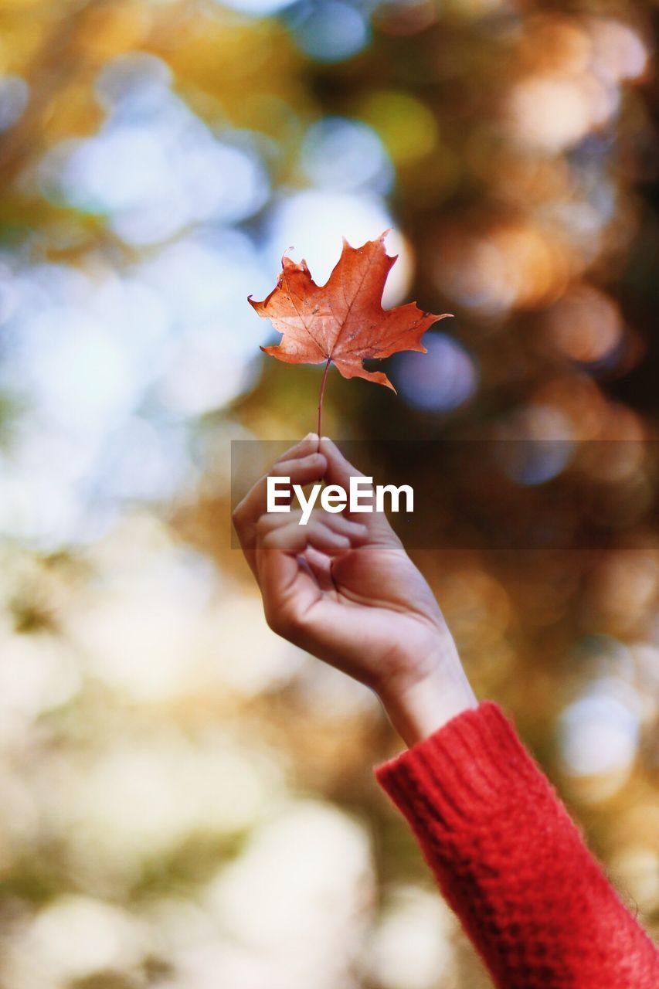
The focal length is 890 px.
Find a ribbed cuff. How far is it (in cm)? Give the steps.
Location: (462, 772)
Edge pixels: (388, 795), (525, 749)
Size in pixels = sqrt((525 - 388)**2 + (795 - 749)**2) = 145 px
Physical size ~ 8.1 cm
Distance from the camera = focal length * physical size / size in pixels = 890 * 8.1 / 145 = 49.7 cm
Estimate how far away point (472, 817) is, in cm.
48.4
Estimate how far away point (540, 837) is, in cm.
48.1
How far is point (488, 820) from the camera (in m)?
0.483
